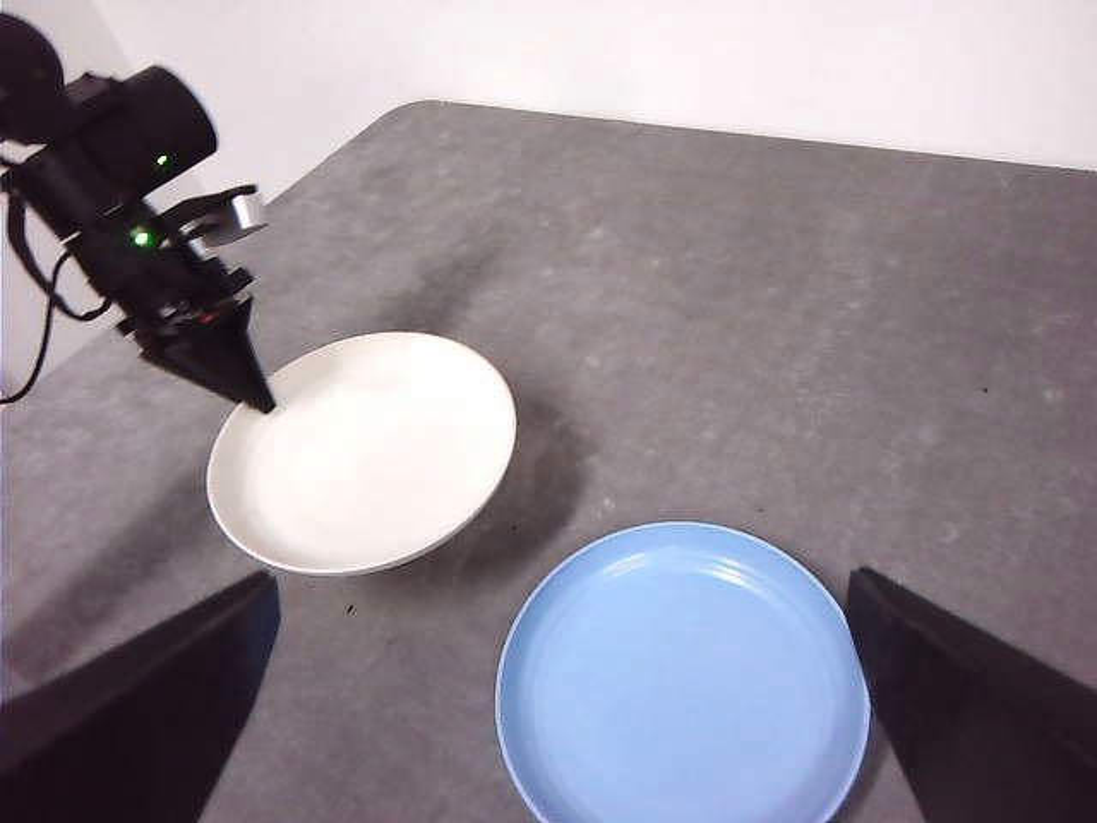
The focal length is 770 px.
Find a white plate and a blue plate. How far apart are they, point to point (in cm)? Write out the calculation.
White plate: pixel (383, 450), depth: about 50.1 cm
Blue plate: pixel (679, 684), depth: about 43.7 cm
Offset across the image: about 22.3 cm
Depth offset = 50.1 - 43.7 = 6.4 cm
Distance = sqrt(offset across the image^2 + depth offset^2) = sqrt(22.3^2 + 6.4^2) = 23.2 cm
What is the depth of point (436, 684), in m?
0.47
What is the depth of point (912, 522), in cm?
48.1
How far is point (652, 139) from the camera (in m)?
0.85
